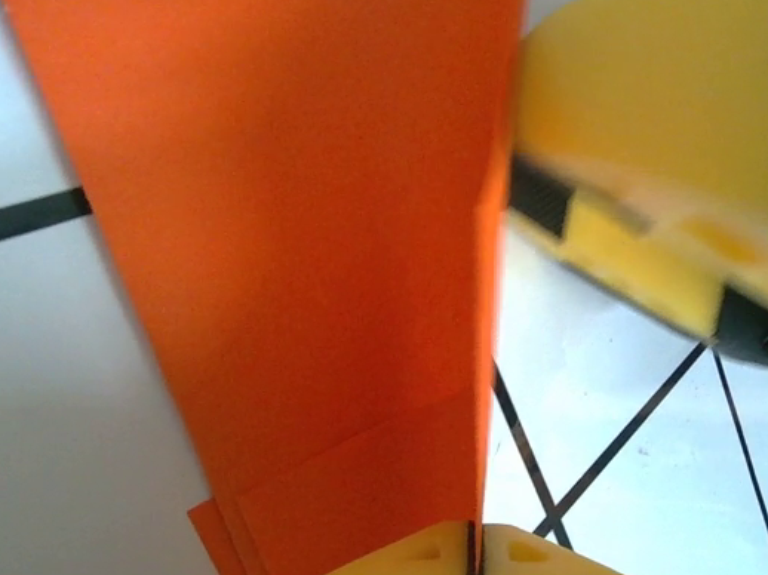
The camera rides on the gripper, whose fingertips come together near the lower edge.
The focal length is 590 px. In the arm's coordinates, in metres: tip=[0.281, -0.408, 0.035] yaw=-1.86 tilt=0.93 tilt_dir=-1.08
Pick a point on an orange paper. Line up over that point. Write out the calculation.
Orange paper: pixel (294, 248)
Going straight down, the gripper lands at: (388, 532)
Error right in the picture: about -0.022 m
Error up in the picture: about 0.051 m
Picture right, in the arm's axes = (cos(yaw), sin(yaw)) = (cos(-1.86), sin(-1.86)) = (-0.285, -0.958)
Picture up, in the arm's axes = (-sin(yaw), cos(yaw)) = (0.958, -0.285)
Move = error right * picture right + error up * picture up = -0.022 * (-0.285, -0.958) + 0.051 * (0.958, -0.285) = (0.055, 0.007) m
Target = tip + move = (0.281, -0.408) + (0.055, 0.007) = (0.336, -0.401) m
Length of the move = sqrt(0.055^2 + 0.007^2) = 0.055 m
Lined up to begin with (within 0.02 m)? 0.055 >= 0.02, so no
